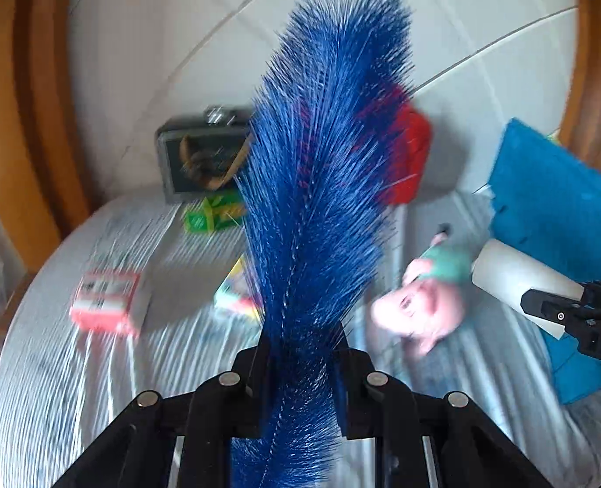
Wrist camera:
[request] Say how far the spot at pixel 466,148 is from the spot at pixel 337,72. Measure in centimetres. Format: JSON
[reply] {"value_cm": 78.5}
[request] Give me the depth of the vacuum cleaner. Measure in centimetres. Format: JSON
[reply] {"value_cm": null}
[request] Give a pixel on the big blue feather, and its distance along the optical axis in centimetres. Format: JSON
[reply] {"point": [323, 160], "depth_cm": 8.4}
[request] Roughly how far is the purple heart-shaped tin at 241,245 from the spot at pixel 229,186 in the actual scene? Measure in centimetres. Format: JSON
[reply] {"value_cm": null}
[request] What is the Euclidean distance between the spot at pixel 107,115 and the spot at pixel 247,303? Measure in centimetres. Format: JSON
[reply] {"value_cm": 63.6}
